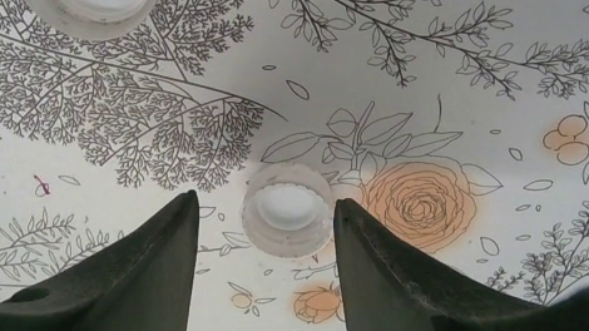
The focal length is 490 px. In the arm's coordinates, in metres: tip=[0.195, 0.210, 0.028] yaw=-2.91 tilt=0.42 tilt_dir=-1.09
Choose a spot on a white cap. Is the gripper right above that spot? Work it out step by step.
White cap: at (287, 208)
Going straight down, the gripper lands at: (271, 184)
Gap right in the picture ≈ 0.005 m
Gap up in the picture ≈ -0.007 m
Picture right, in the arm's axes = (cos(yaw), sin(yaw)) = (cos(-2.91), sin(-2.91)) = (-0.973, -0.230)
Picture up, in the arm's axes = (-sin(yaw), cos(yaw)) = (0.230, -0.973)
Move = gap right × picture right + gap up × picture up = 0.005 × (-0.973, -0.230) + (-0.007) × (0.230, -0.973) = (-0.006, 0.006) m
Target = tip + move = (0.195, 0.210) + (-0.006, 0.006) = (0.189, 0.216) m
Length of the move = √((-0.006)² + 0.006²) = 0.008 m
Lined up (within 0.02 m)? 0.008 < 0.02, so yes
